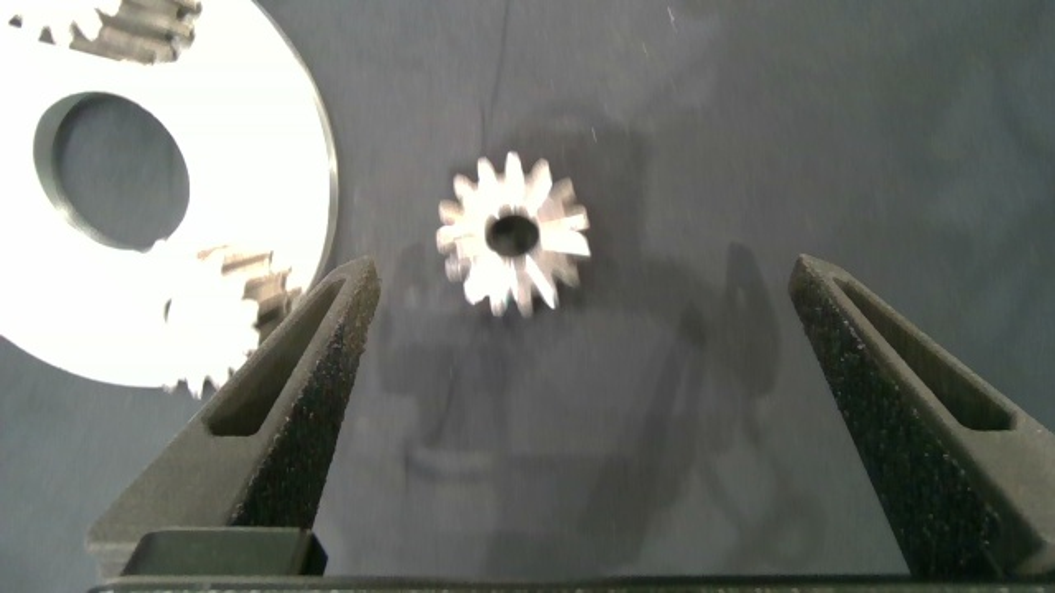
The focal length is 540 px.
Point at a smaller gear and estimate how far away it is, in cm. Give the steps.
Pixel: (513, 234)
Opposite edges: (449, 256), (584, 211)
Size in the image = sqrt((584 - 449)**2 + (256 - 211)**2) = 142 px
Actual size ~ 3.9 cm
Depth = focal length * actual size / size in the image = 540 * 3.9 / 142 = 14.8 cm
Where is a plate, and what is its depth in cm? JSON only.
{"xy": [231, 182], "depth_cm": 16.2}
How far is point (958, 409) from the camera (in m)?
0.09
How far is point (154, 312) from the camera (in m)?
0.15
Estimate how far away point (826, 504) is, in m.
0.19
